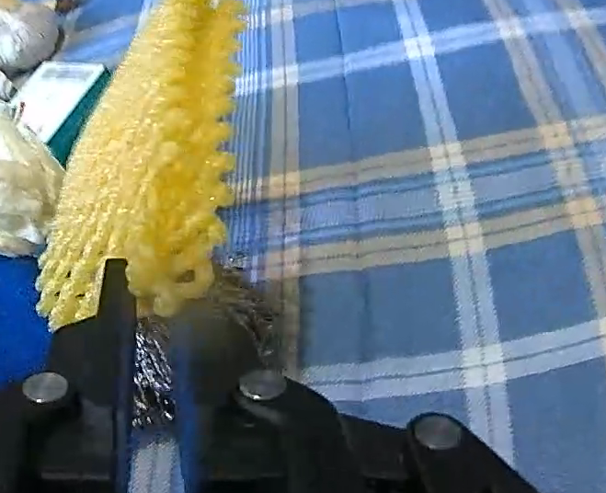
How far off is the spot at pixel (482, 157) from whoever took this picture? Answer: 8.5 in
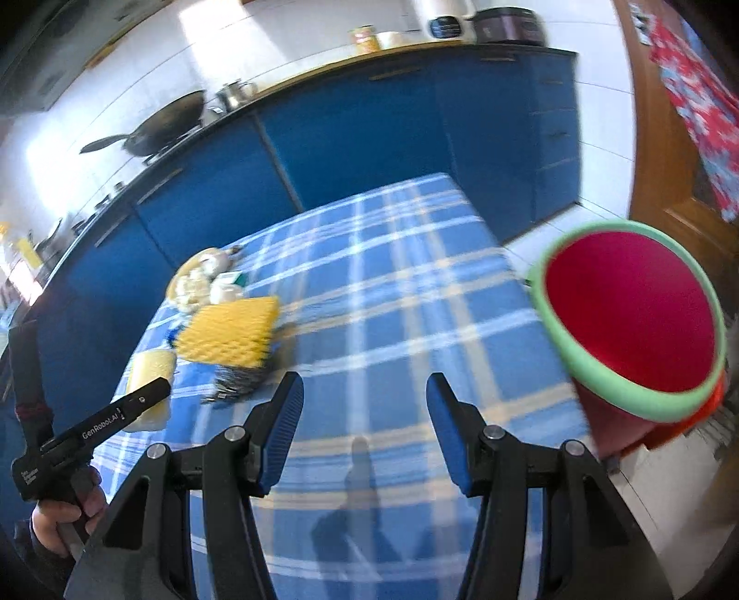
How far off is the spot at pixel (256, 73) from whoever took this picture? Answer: 30.2 in
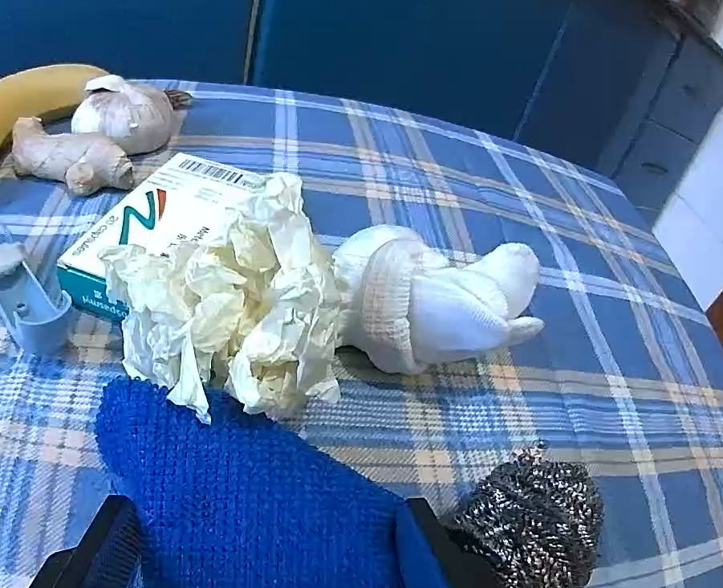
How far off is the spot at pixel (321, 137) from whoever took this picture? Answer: 11.3 in
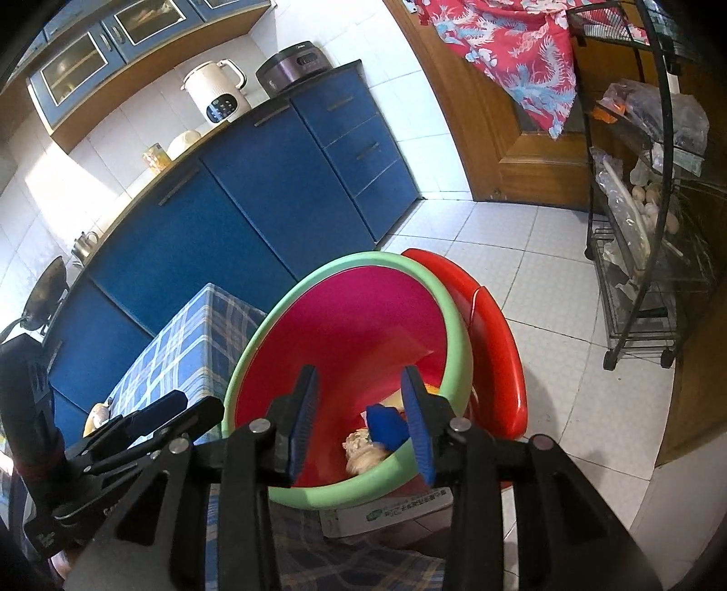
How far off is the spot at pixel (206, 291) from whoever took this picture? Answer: 17.7 in
